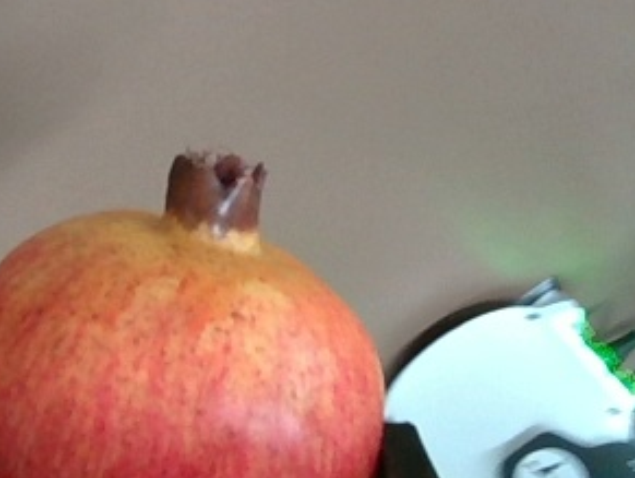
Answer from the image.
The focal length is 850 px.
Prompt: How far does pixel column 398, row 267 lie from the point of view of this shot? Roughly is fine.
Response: about 527 mm

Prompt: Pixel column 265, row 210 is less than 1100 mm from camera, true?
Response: yes

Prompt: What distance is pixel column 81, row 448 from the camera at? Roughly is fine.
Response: about 119 mm

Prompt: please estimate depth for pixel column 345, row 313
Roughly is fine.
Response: about 148 mm

